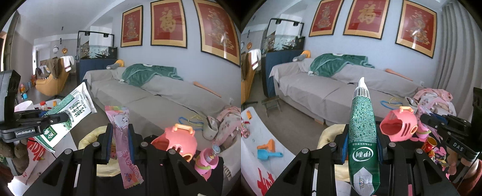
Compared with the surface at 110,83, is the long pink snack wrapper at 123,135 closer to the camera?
Yes.

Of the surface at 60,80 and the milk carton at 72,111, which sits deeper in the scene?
The surface at 60,80.

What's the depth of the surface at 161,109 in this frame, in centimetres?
89.3 cm.

